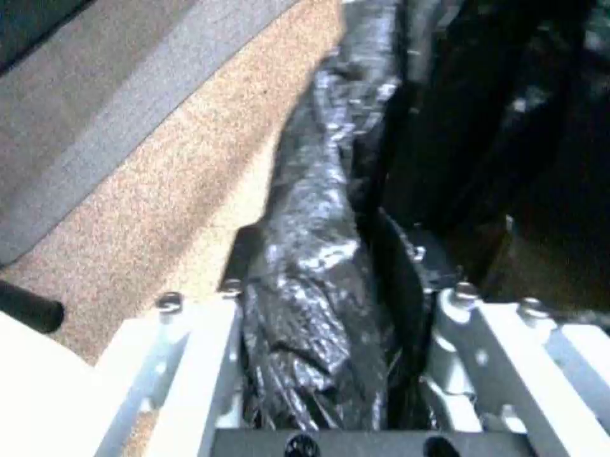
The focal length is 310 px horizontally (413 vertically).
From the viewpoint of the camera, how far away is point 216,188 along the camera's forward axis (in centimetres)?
39.2

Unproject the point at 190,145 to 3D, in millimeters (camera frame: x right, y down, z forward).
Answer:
(-150, -81, 410)

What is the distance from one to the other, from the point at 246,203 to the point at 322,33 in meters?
0.23

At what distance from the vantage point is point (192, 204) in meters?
0.39

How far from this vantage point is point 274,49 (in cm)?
45.2

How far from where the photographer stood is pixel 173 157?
409mm

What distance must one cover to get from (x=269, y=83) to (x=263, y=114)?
0.131 ft

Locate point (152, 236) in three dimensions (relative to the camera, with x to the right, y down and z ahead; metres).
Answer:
(-0.190, 0.009, 0.387)

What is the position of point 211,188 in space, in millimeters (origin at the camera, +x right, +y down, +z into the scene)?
(-117, -37, 392)

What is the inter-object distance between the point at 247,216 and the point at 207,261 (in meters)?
0.06

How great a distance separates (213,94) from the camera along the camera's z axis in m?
0.43

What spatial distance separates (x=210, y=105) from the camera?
1.392 ft

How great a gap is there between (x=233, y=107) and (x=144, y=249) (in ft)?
0.59

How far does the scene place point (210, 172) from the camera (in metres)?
0.40

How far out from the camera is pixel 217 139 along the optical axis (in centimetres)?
41.1

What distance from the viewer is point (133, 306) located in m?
0.36
